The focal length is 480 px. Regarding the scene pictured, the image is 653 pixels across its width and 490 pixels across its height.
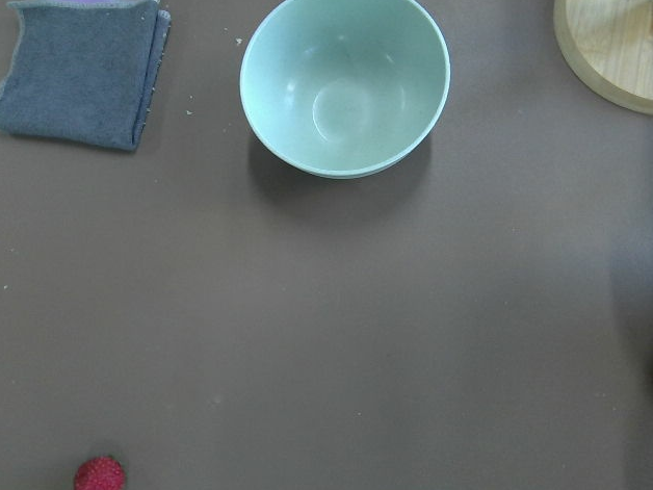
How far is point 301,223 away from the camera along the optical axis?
35.2 cm

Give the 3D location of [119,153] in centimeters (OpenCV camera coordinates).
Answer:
(-16.3, -7.2, 37.9)

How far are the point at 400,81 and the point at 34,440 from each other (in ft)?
1.22

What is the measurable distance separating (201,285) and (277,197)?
8.6 cm

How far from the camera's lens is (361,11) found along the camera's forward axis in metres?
0.33

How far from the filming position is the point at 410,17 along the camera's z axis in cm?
31.4

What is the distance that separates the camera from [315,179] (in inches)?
14.00

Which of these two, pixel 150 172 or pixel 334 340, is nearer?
pixel 334 340

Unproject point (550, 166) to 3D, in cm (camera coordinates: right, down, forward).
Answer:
(15.7, -5.5, 33.6)

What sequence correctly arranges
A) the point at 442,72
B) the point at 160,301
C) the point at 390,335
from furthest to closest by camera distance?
the point at 160,301
the point at 390,335
the point at 442,72

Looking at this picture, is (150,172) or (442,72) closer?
(442,72)

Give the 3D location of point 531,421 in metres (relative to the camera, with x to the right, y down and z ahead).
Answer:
(0.133, 0.115, 0.312)

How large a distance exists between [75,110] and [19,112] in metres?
0.05

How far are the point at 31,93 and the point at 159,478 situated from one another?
0.31m

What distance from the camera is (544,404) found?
313mm

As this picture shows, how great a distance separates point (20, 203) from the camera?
0.38 m

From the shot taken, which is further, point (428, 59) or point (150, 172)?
point (150, 172)

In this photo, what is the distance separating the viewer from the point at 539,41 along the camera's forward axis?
35.2 cm

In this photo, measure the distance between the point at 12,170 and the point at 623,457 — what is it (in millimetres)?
489

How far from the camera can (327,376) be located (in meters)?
0.33

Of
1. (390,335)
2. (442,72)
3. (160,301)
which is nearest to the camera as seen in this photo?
(442,72)

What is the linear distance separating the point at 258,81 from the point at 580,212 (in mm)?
237

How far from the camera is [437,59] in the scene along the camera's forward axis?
30.8 cm
